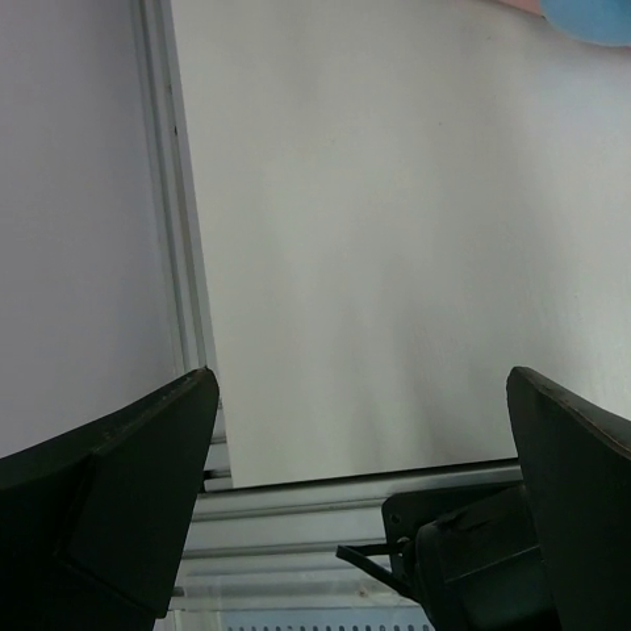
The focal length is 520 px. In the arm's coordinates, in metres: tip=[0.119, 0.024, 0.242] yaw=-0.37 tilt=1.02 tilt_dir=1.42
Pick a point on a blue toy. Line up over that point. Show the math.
Blue toy: at (610, 23)
Going straight down, the gripper lands at: (471, 376)
Gap right in the picture ≈ 0.092 m
Gap up in the picture ≈ 0.194 m
Picture right, in the arm's axes = (cos(yaw), sin(yaw)) = (cos(-0.37), sin(-0.37)) = (0.932, -0.362)
Picture up, in the arm's axes = (-sin(yaw), cos(yaw)) = (0.362, 0.932)
Move = gap right · picture right + gap up · picture up = 0.092 · (0.932, -0.362) + 0.194 · (0.362, 0.932) = (0.156, 0.148) m
Target = tip + move = (0.119, 0.024) + (0.156, 0.148) = (0.275, 0.172) m
Length of the move = √(0.156² + 0.148²) = 0.215 m
Lined up to begin with (within 0.02 m)? 0.215 ≥ 0.02, so no
